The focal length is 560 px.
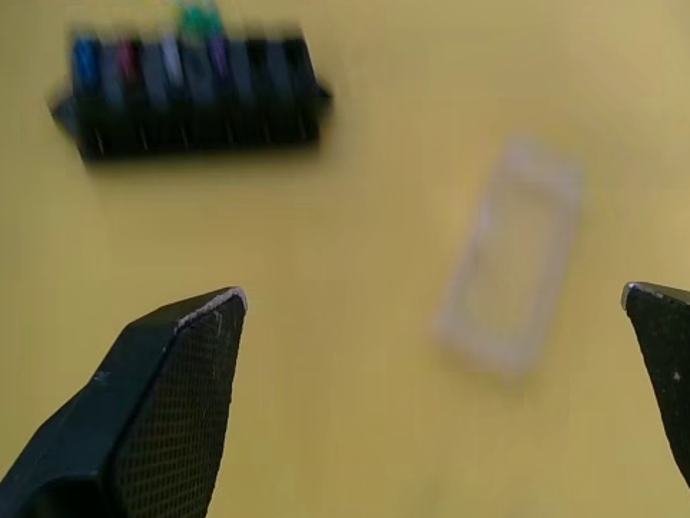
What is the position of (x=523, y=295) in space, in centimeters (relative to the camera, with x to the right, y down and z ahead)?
(7.3, 1.5, 22.4)

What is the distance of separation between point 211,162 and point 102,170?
4.1 cm

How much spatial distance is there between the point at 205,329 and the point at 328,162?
0.168 m

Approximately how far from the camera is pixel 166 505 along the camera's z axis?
69mm

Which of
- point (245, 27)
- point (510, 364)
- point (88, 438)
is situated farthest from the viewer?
point (245, 27)

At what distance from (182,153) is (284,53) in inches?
2.24

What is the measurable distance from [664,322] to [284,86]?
0.561 ft

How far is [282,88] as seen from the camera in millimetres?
219

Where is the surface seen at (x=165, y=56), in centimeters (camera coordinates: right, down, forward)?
(-6.6, -7.5, 21.3)

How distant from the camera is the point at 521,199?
0.822 feet

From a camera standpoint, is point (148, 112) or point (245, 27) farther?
point (245, 27)

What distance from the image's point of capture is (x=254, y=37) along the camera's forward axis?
0.227m

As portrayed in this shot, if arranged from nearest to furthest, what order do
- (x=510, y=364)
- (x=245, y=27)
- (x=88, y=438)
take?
1. (x=88, y=438)
2. (x=510, y=364)
3. (x=245, y=27)

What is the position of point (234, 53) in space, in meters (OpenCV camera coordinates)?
(-0.043, -0.080, 0.221)

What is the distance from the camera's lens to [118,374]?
69 millimetres

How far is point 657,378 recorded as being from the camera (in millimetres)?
91

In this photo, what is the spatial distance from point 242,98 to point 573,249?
15.3cm

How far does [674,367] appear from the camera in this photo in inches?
3.31

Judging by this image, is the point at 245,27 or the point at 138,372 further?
the point at 245,27

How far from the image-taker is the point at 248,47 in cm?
22.5

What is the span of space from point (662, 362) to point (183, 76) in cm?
18.6

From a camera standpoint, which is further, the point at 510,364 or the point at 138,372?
the point at 510,364

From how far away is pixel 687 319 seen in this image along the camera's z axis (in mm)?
79
